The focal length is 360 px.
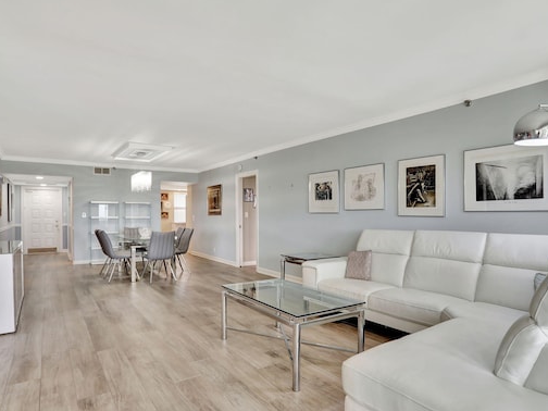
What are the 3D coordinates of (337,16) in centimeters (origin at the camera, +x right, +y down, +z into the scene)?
(39, -115, 216)

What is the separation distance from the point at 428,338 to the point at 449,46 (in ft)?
6.63

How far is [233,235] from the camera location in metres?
7.75

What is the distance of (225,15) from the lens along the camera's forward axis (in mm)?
2187

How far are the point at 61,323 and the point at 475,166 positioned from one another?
4.49 m

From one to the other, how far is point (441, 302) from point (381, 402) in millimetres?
1515

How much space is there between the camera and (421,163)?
151 inches

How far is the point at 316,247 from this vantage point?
5.31 metres

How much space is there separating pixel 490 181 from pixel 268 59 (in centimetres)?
230

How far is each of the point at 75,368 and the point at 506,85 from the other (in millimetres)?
4250

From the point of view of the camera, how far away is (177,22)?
7.47 ft

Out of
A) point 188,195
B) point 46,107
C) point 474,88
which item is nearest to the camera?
point 474,88

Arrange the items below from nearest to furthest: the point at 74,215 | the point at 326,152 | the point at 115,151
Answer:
the point at 326,152, the point at 115,151, the point at 74,215

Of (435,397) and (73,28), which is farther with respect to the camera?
(73,28)

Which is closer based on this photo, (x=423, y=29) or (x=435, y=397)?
(x=435, y=397)

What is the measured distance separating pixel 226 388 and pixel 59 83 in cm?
295

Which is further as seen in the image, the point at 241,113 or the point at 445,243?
the point at 241,113

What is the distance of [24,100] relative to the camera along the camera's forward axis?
3.88 metres

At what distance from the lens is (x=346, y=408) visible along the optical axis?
172cm

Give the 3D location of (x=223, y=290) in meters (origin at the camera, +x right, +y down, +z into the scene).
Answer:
(-0.46, 0.79, 3.34)

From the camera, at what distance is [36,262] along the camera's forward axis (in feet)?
28.5

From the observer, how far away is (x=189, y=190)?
10.3 m

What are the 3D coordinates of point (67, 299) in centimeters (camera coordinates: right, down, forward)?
(-271, 125, 495)
